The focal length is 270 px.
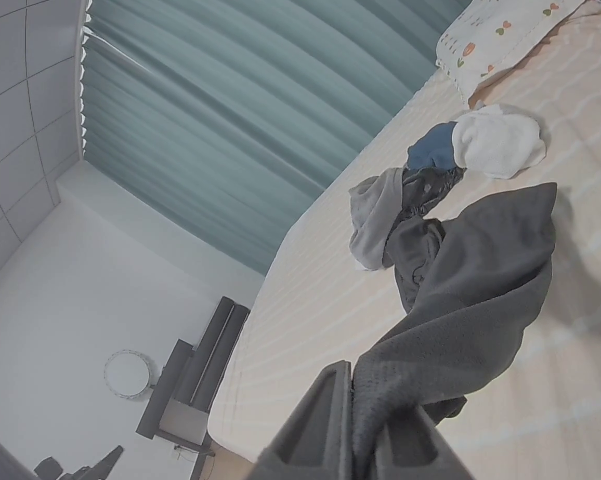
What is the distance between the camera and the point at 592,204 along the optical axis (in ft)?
0.648

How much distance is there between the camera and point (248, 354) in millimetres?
1212

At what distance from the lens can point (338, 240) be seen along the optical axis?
961 millimetres

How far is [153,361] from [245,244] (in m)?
1.632

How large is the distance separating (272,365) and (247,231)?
2.099 m

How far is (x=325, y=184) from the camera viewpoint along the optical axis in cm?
209.1

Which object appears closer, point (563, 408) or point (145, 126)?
point (563, 408)

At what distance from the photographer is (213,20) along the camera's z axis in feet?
4.565

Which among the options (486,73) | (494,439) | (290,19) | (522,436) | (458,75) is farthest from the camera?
(290,19)

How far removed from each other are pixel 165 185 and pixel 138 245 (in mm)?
761

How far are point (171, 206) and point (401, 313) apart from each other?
9.937 feet

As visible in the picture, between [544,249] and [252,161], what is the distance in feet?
7.121

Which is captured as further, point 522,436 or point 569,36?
point 569,36

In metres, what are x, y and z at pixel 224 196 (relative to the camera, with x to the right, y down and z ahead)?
(-0.733, -0.407, 2.566)

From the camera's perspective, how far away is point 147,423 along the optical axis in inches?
81.64

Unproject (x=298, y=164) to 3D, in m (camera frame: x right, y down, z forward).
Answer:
(-0.027, -0.579, 2.037)

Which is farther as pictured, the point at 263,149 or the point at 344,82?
the point at 263,149

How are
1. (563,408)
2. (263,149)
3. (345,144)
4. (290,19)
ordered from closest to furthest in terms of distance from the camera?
(563,408), (290,19), (345,144), (263,149)

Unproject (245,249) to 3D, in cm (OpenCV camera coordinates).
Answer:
(-63.3, 10.6, 309.1)

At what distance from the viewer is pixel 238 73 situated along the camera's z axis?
64.31 inches

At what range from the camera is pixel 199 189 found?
8.558 ft

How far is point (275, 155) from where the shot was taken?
6.717 ft

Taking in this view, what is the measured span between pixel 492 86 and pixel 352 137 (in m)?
1.285
